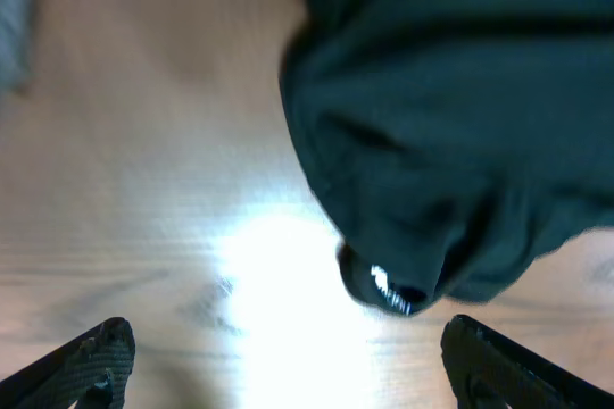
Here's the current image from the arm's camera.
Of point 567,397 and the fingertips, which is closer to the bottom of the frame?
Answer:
point 567,397
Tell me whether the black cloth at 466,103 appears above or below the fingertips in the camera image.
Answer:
above
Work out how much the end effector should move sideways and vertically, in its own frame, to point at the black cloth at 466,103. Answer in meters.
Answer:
0.11 to the right, 0.03 up
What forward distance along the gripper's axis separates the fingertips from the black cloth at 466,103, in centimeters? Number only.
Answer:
16
